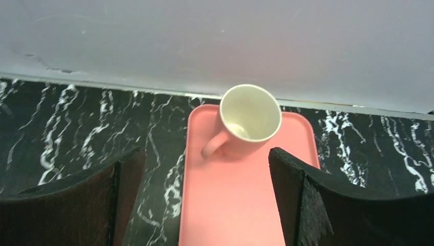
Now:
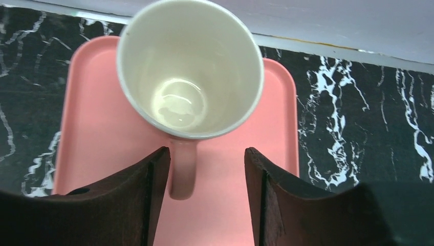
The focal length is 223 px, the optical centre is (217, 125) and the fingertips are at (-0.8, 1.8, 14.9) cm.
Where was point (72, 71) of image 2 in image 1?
[189, 122]
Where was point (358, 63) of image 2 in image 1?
[352, 113]
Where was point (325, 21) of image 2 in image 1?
[325, 90]
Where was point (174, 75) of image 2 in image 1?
[235, 122]
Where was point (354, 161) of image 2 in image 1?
[361, 176]
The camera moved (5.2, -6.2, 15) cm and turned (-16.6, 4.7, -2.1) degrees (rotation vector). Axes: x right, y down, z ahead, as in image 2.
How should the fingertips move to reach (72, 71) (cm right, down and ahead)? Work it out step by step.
In image 1: (189, 122)
Lens distortion: small
Without the rotation = (189, 122) rotated by (16.6, -4.7, 2.1) degrees = (170, 53)
Parallax in x = 170 - 72 = 98 px
Pixels from centre = 170 - 217 = -47 px
Depth = (focal length * move right - pixels from centre * move ahead) / parallax = (223 * 5.2 - (-47) * 15) / 98 = (1159.6 - (-705)) / 98 = 1864.6 / 98 = 19.0 cm
Right of the camera = (x - centre x) * depth / focal length = (72 - 217) * 19.0 / 223 = -12.4 cm
Down from the camera = (y - centre y) * depth / focal length = (71 - 125) * 19.0 / 223 = -4.6 cm
From the fingertips = (right, down, depth) - fingertips = (-12.4, -4.6, 19.0) - (-0.8, 1.8, 14.9) = (-11.6, -6.4, 4.1) cm
If I closed now, would that point be between the fingertips? no
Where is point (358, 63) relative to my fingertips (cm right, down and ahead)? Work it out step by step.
In image 1: (352, 113)
Lens distortion: small
Without the rotation = (352, 113) rotated by (16.6, -4.7, 2.1) degrees = (336, 52)
Parallax in x = 336 - 358 = -22 px
Pixels from centre = 336 - 217 = 119 px
Depth = (focal length * move right - pixels from centre * move ahead) / parallax = (223 * 5.2 - 119 * 15) / (-22) = (1159.6 - 1785) / (-22) = -625.4 / (-22) = 28.4 cm
Right of the camera: about 18.2 cm
Down from the camera: about -8.0 cm
From the fingertips = (right, down, depth) - fingertips = (18.2, -8.0, 28.4) - (-0.8, 1.8, 14.9) = (19.0, -9.8, 13.5) cm
If I closed now, would that point be between the fingertips? no
